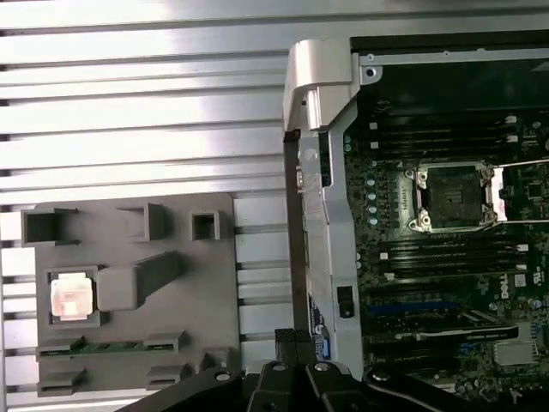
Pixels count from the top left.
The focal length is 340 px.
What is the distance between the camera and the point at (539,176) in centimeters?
37.0
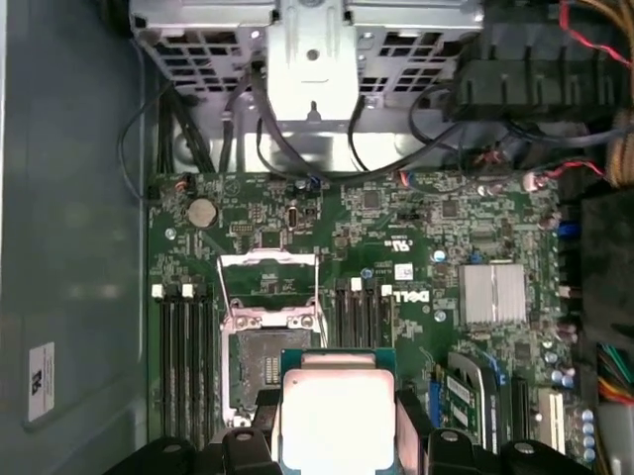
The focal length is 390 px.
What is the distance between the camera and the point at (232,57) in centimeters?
24.6
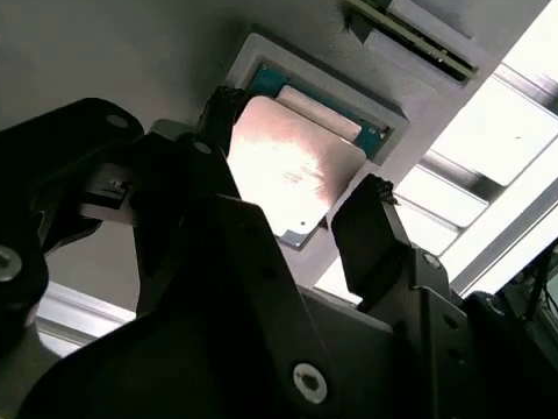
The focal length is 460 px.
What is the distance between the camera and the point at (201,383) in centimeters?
6.5
